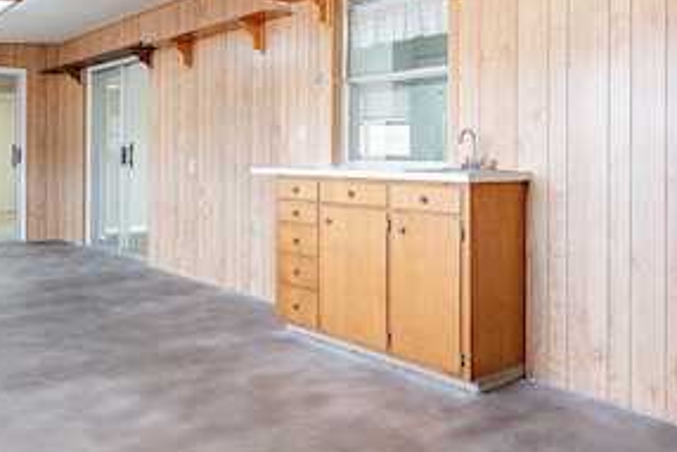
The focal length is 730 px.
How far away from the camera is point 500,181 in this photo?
349cm

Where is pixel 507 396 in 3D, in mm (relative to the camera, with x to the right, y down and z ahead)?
(798, 779, 3474)

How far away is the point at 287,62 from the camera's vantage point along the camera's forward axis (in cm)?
538

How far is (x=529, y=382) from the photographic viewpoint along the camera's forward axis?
3.66m

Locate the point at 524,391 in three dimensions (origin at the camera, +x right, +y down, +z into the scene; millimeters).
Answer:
(890, 771, 3528)

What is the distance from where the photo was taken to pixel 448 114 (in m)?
4.06

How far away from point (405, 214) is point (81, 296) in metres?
3.40

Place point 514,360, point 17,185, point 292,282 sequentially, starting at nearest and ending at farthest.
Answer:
point 514,360 → point 292,282 → point 17,185

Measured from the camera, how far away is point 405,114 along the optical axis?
4.51 meters

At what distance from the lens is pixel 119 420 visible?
337 centimetres

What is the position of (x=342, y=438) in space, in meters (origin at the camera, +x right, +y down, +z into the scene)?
(0.03, 0.84, 3.07)

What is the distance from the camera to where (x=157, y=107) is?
734 cm

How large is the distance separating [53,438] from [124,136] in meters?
5.74

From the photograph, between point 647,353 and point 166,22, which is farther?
point 166,22

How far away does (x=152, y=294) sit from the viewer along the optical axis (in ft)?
20.3

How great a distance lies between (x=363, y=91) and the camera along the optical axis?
4.87 meters

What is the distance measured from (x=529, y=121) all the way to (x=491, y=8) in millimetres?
657

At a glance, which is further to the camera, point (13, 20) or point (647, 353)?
point (13, 20)

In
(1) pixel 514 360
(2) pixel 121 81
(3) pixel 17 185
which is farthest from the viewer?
(3) pixel 17 185

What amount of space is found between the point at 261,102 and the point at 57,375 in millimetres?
2553

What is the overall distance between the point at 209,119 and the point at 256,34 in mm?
1132

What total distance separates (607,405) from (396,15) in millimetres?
2557
